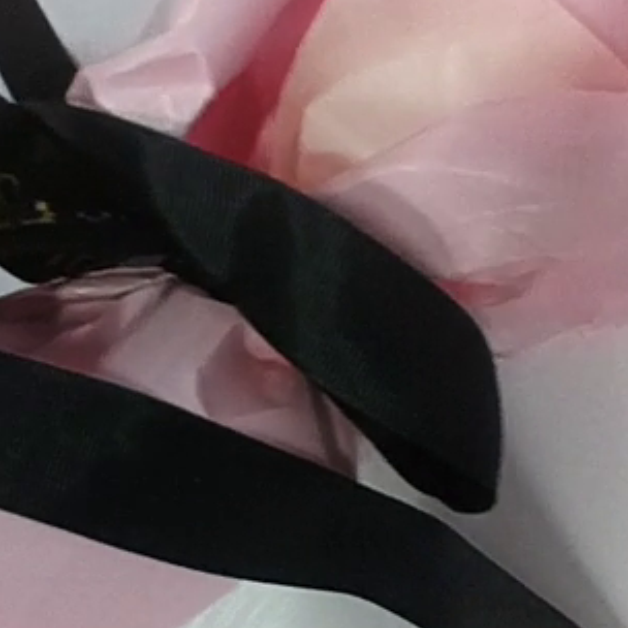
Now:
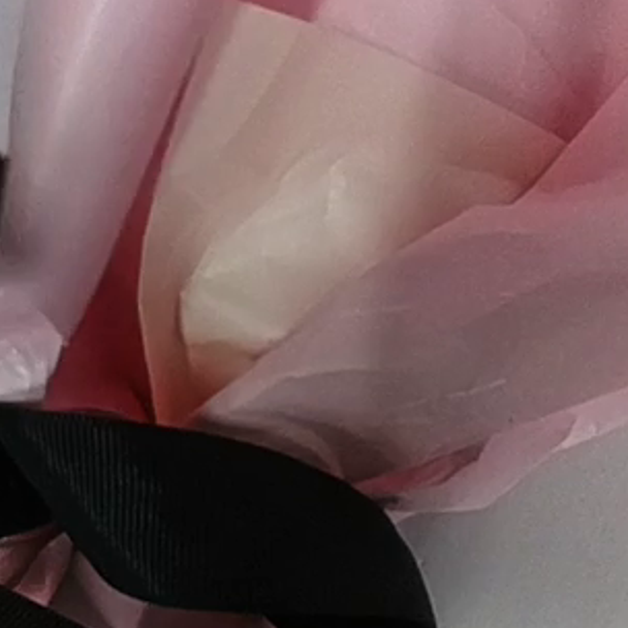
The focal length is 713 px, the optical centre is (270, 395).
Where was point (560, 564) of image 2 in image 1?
[578, 461]
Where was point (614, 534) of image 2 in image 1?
out of view
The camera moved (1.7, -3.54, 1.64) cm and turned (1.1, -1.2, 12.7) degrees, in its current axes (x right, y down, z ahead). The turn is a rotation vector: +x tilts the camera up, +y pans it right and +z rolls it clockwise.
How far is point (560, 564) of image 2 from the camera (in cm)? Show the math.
Same point in image 1: (578, 461)
Lens distortion: too large to triangulate
Depth by eye ~ 14.5 cm
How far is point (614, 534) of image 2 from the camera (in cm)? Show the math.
Same point in image 1: out of view, so can't triangulate
Depth by eye ~ 14.3 cm
